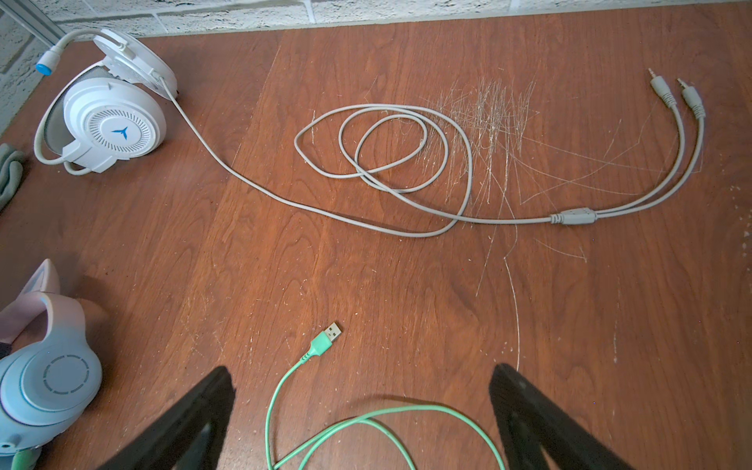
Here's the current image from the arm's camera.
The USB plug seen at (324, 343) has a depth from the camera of 24 cm.
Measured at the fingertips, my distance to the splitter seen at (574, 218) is 25 cm.
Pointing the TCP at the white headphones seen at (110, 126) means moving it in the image up.
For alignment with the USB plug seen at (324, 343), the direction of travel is left.
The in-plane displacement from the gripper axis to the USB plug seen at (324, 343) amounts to 3 cm to the left and 11 cm down.
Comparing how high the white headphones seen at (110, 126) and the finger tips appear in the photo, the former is higher.
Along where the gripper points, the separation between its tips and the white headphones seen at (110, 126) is 29 cm.
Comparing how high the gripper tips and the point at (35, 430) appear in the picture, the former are higher.
